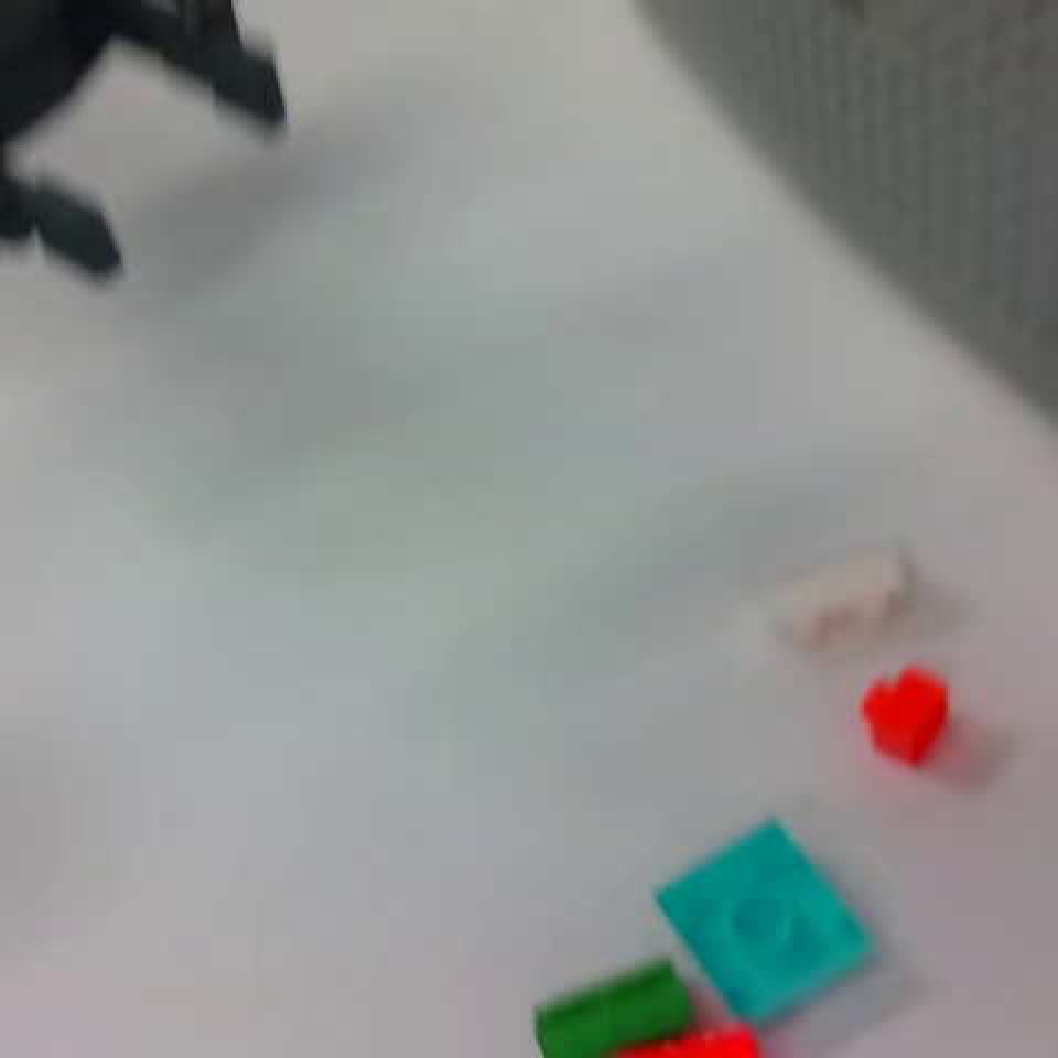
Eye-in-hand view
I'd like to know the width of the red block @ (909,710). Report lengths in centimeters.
1.7 centimeters

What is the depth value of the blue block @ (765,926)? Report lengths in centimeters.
28.6 centimeters

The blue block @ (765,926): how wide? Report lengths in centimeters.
3.1 centimeters

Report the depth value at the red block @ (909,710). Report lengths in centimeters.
29.3 centimeters

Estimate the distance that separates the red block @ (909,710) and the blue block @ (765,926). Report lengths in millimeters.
56 millimeters

